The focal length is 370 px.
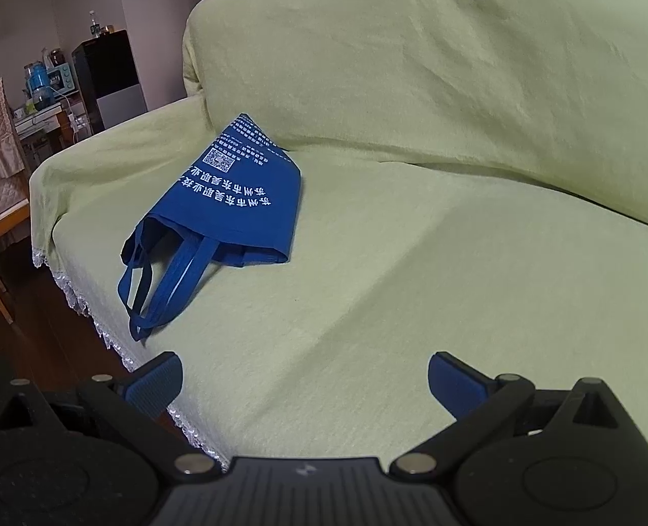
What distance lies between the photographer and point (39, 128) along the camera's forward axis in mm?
1936

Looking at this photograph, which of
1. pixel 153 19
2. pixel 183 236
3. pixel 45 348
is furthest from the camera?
pixel 153 19

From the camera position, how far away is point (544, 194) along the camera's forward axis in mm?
576

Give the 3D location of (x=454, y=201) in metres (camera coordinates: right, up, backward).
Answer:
(0.214, 0.101, -0.588)

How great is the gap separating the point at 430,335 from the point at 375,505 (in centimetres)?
33.9

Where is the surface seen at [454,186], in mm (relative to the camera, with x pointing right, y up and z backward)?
(231, 135, -631)

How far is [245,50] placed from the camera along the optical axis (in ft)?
2.847

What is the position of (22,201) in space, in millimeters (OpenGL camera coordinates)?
(-1201, 251, -1137)

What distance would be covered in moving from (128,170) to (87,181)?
0.132 m

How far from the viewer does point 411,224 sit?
1.779ft

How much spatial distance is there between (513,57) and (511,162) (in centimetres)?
19.4

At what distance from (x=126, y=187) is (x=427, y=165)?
78.1 centimetres

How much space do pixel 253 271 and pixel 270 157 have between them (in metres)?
0.254

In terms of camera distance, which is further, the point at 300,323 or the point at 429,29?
the point at 429,29

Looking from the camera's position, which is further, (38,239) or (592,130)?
(38,239)

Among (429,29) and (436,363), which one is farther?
(429,29)

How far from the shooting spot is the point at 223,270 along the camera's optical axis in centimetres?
50.7

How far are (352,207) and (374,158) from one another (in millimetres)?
212

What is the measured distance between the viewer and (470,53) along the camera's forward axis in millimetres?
561

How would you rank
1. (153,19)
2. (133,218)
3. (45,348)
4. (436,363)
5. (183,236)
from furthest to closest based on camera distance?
(153,19) > (45,348) > (133,218) > (183,236) > (436,363)

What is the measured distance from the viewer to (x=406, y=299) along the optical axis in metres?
0.420

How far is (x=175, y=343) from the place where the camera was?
41.4 centimetres

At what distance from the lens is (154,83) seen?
237.6cm
